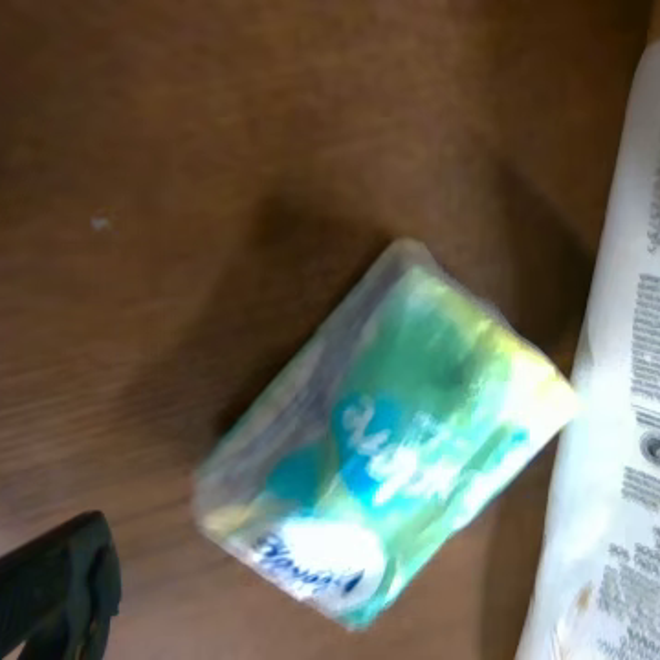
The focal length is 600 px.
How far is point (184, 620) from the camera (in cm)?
15.9
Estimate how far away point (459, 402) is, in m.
0.118
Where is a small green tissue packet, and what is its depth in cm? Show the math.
Location: (418, 402)
Edges: (262, 573), (494, 316)
Size in the image = √((494 - 262)² + (573 - 316)²) = 346 px
Actual size ≈ 7.1 cm
Depth = focal length · actual size / size in the image = 600 · 7.1 / 346 = 12.3 cm
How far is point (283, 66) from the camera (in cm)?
12.6
